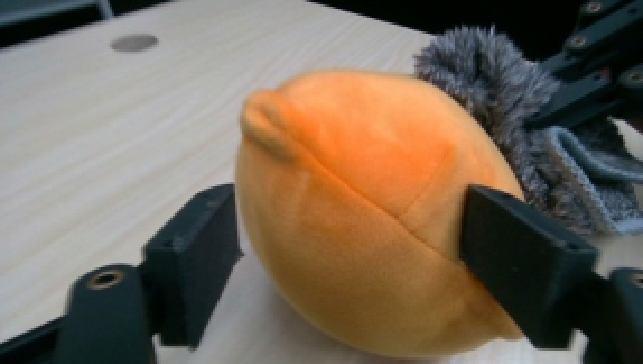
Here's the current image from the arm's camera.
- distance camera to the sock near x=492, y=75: 0.135 metres
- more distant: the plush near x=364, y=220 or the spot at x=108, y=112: the spot at x=108, y=112
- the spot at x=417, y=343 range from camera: 0.096 metres
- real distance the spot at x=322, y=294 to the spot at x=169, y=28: 0.430 metres
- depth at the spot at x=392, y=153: 0.089 metres
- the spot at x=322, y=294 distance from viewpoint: 0.094 metres
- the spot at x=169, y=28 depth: 0.408 metres
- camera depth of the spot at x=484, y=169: 0.094 metres
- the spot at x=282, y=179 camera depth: 0.092 metres
